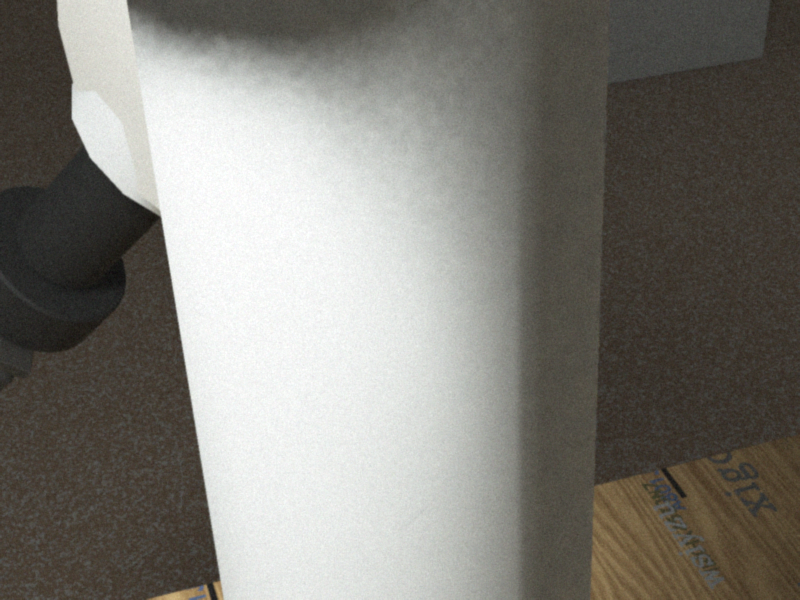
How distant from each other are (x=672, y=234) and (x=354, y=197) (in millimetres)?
2291

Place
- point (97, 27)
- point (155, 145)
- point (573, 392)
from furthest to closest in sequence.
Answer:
point (97, 27) > point (573, 392) > point (155, 145)

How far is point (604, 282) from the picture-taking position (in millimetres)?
2321

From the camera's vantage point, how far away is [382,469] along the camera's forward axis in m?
0.24

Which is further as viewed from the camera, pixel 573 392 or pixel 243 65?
pixel 573 392

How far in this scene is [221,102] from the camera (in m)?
0.21

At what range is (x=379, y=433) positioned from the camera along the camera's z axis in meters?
0.23

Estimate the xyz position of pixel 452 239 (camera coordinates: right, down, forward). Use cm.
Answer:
(0.8, -0.9, 21.5)

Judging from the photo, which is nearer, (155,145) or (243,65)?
(243,65)

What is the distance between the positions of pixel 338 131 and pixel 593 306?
73mm

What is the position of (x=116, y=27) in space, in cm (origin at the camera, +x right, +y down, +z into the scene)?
(-9.7, -9.4, 47.1)

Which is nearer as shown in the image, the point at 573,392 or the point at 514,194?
the point at 514,194

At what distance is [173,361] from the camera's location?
215.9 centimetres

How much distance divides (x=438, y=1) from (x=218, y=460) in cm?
10.5

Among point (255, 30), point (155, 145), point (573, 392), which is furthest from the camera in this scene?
point (573, 392)

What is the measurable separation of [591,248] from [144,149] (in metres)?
0.28

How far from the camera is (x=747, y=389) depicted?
81.71 inches

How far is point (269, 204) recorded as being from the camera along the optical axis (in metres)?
0.21

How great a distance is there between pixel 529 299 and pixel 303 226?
4.1 cm

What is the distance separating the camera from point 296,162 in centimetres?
20.7

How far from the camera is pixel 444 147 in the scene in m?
0.21

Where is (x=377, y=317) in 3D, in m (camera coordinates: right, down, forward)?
(-0.004, 0.003, 0.221)

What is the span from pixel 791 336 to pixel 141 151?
72.48 inches
